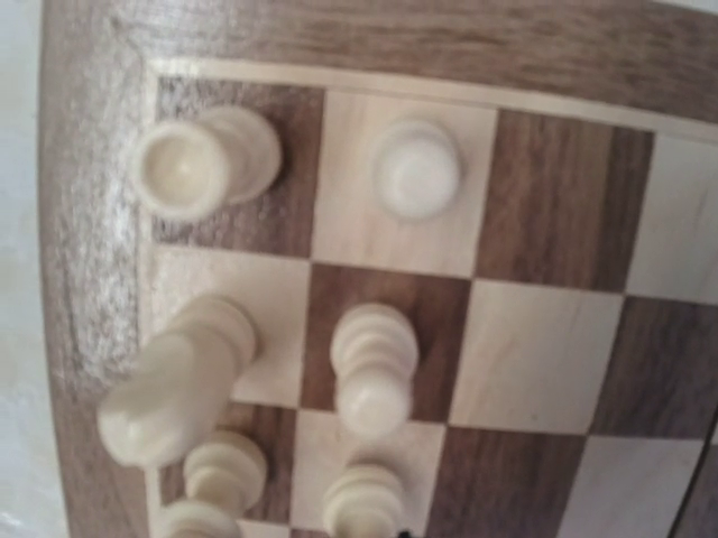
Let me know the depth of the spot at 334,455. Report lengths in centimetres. 11.4 cm.
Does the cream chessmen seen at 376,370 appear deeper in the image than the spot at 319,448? No.
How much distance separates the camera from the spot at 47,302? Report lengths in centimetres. 10.9 cm.
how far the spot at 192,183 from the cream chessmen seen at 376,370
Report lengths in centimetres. 3.8 cm.
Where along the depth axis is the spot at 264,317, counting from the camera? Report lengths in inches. 4.2 in.
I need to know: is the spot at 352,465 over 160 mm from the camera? No.
